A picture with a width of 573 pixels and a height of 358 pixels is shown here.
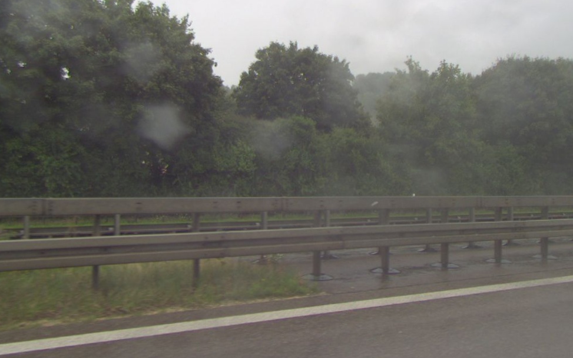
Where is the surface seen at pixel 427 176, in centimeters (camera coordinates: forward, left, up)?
(4091, -981, 14)

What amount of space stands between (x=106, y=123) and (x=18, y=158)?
4.50 metres

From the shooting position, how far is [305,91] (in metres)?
43.1

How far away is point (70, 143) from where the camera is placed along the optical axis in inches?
1115

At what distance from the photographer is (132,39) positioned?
96.7ft

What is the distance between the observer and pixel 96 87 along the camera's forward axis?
95.2 feet

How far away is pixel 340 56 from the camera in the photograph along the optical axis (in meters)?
44.9

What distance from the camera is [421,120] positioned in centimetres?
4125

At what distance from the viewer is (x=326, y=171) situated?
3708 cm

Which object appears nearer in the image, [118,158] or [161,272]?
[161,272]

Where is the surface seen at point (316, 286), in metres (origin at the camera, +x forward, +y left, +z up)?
(7.56, -0.39, -1.34)

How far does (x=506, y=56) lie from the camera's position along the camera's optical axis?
163 feet

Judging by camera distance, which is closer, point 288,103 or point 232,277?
point 232,277

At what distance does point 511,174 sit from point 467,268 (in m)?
39.7

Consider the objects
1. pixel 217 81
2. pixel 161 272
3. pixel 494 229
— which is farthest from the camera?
pixel 217 81

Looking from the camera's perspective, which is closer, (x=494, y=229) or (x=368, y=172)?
(x=494, y=229)

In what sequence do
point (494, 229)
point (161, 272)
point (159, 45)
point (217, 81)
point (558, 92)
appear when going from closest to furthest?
1. point (161, 272)
2. point (494, 229)
3. point (159, 45)
4. point (217, 81)
5. point (558, 92)

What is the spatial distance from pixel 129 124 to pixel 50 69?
6198 millimetres

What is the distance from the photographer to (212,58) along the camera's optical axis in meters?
31.0

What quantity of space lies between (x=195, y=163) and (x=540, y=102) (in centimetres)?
3014

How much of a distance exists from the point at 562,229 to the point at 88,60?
77.2ft

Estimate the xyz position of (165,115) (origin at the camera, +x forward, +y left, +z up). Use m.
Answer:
(30.52, 6.42, 3.27)

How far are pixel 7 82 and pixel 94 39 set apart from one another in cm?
552
